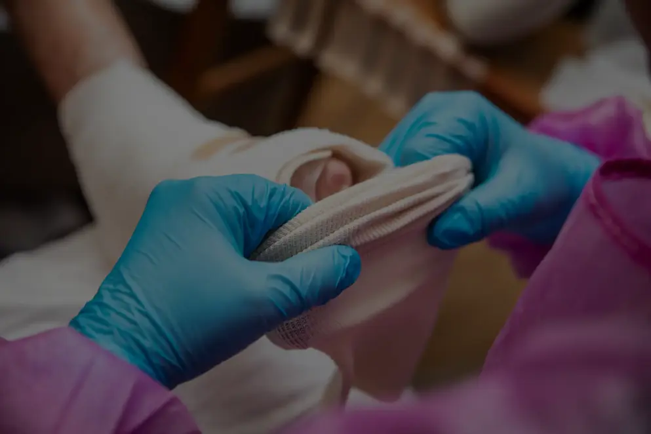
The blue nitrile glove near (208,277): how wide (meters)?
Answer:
Approx. 0.097m
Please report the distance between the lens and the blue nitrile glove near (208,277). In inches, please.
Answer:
Approx. 18.3in
